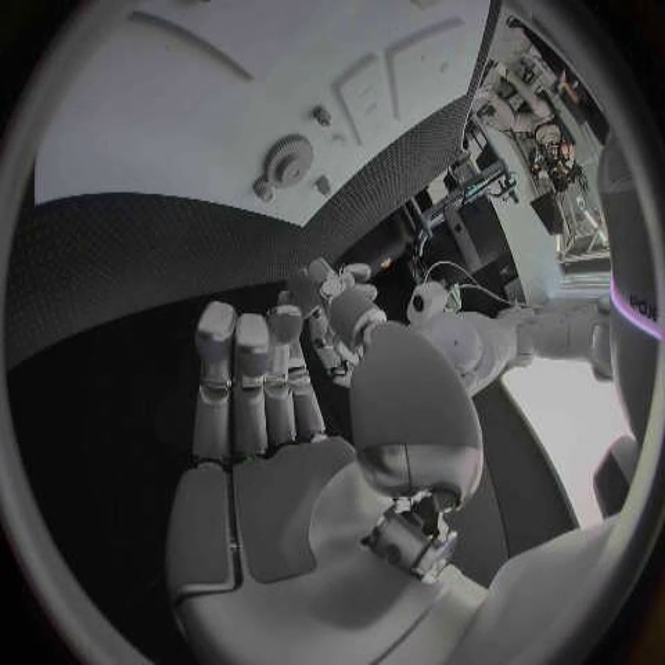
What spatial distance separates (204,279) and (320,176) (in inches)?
9.29

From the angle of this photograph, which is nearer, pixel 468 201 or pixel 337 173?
pixel 337 173

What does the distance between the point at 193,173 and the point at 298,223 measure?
0.743 feet

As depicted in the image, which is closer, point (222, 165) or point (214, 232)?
point (222, 165)

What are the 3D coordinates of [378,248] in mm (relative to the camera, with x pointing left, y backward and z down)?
(-420, -1423, -544)

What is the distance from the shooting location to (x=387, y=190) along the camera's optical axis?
0.42m

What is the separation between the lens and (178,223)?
0.508 ft

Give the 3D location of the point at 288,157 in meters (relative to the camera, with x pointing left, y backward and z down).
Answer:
(0.041, -0.164, -0.150)

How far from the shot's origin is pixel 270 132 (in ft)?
0.45

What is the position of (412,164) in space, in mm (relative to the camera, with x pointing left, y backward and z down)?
(-200, -345, -317)

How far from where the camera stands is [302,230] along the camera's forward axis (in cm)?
37.0

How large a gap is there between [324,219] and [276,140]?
0.796 feet

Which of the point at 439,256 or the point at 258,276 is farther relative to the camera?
the point at 439,256

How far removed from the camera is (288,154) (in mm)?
162

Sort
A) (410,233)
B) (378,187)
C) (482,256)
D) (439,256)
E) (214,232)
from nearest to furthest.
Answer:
(214,232)
(378,187)
(482,256)
(439,256)
(410,233)

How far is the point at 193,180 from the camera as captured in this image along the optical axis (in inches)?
5.02

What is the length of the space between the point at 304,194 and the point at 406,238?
1.24 m

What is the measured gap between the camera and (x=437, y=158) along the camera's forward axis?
360 mm

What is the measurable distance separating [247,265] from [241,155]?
0.22 meters

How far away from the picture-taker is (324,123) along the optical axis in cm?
14.3

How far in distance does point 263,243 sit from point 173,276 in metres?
0.16

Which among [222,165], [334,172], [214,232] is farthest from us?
[334,172]

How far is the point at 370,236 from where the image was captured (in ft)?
4.65
